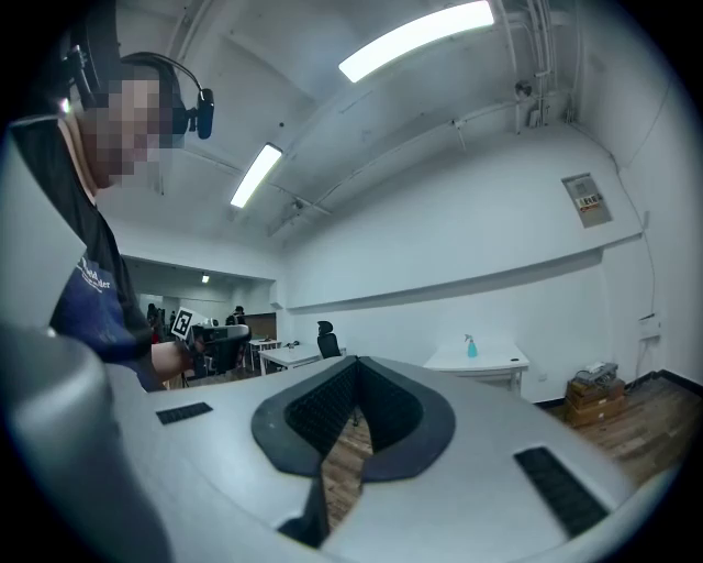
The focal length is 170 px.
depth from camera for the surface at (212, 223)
260.4cm, roughly.

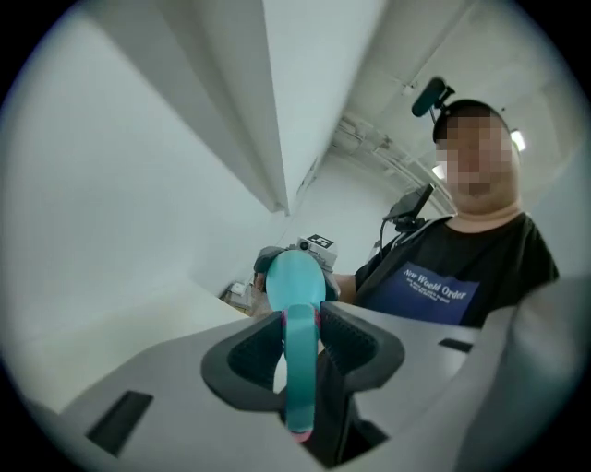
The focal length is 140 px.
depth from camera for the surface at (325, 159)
247.5cm, roughly.

